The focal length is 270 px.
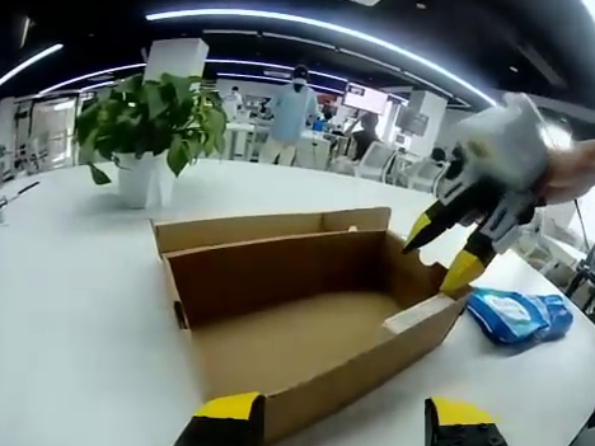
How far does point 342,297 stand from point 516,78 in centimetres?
485.0

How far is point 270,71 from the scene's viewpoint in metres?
5.683

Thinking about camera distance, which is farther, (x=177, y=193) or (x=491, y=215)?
(x=177, y=193)

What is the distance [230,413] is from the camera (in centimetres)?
7.3

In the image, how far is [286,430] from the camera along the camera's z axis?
0.506ft

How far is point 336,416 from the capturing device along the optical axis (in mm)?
184

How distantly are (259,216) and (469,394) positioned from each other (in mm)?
390

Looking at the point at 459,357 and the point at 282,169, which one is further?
the point at 282,169

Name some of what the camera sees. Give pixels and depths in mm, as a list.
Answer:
- blue soft packet (518, 317): 294 mm
- potted green plant (148, 136): 436 mm
- brown cardboard shoe box (281, 270): 297 mm

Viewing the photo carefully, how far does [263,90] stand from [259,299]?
21.527ft

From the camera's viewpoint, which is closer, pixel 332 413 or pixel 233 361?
pixel 332 413

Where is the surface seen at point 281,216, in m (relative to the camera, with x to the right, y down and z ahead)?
(-0.027, -0.011, 0.455)

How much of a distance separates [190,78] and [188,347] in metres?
0.470

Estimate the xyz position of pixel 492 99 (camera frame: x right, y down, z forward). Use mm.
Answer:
(3297, -2484, 3560)

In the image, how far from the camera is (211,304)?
261 mm

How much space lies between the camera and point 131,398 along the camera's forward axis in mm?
166

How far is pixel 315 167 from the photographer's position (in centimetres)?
317.4

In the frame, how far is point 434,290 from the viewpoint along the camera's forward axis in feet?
0.981
